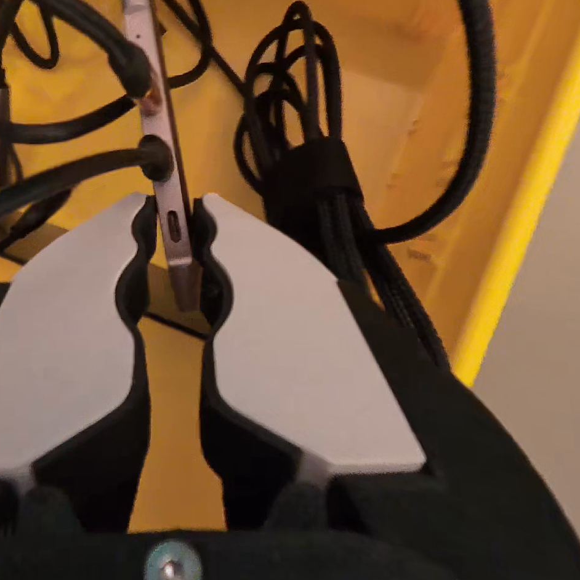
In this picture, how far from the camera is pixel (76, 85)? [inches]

approximately 8.3 inches

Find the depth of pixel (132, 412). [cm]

approximately 7.1 centimeters

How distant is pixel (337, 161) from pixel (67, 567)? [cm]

approximately 11.8 centimeters

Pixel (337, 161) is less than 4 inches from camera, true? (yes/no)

no

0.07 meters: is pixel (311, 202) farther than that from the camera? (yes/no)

yes

